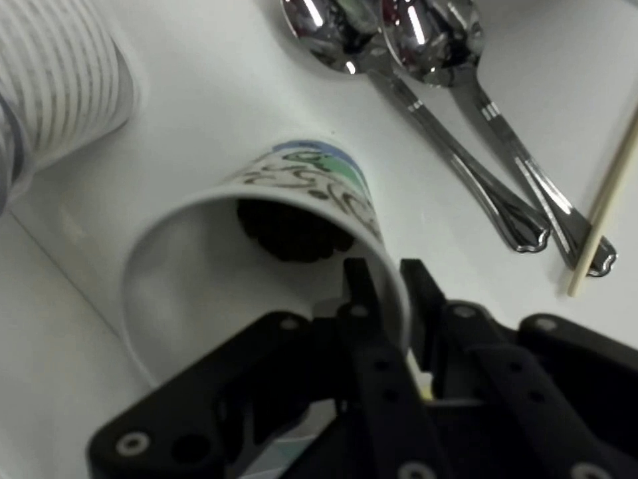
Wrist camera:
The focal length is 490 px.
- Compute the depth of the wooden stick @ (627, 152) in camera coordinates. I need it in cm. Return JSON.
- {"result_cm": 21.9}
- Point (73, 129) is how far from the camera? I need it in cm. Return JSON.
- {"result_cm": 19.2}
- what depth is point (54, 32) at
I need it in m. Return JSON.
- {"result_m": 0.175}
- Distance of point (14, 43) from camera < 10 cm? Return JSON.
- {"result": false}
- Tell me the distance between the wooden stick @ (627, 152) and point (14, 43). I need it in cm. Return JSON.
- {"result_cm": 24.3}
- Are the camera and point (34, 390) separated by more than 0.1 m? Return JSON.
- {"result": true}
